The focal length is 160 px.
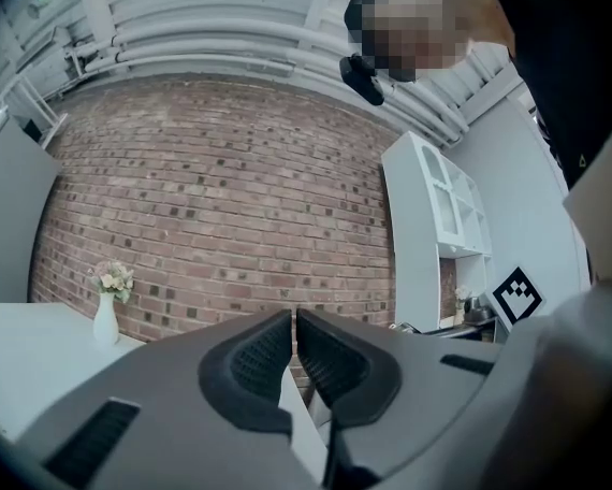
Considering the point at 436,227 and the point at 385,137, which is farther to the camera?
the point at 385,137

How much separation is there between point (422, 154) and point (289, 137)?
81.2cm

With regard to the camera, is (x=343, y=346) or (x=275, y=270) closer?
(x=343, y=346)

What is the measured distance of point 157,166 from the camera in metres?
0.60

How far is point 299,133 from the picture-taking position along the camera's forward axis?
916 millimetres

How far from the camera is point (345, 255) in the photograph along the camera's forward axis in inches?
33.40

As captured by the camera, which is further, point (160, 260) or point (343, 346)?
point (160, 260)

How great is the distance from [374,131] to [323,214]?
3.407ft

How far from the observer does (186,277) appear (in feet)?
1.92

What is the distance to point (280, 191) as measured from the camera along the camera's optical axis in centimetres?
79.6

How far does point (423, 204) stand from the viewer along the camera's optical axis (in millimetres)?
715

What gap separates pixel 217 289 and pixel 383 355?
0.71m

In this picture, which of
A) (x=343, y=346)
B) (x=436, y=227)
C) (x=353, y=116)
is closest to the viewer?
(x=343, y=346)

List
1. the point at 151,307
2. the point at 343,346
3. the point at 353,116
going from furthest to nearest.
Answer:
the point at 353,116
the point at 151,307
the point at 343,346

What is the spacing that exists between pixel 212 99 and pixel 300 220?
1074 millimetres

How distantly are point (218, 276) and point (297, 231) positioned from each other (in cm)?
41.8

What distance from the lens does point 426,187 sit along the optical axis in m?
0.69

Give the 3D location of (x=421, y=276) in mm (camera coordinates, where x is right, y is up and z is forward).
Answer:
(556, -160, 702)

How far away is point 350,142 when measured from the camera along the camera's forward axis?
3.450ft

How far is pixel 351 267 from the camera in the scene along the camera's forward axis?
0.85 metres

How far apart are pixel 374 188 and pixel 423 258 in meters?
0.56

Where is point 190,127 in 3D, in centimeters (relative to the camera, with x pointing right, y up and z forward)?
(-68.4, 69.6, 68.8)

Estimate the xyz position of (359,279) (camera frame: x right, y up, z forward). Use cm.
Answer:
(28.4, -18.8, 85.1)
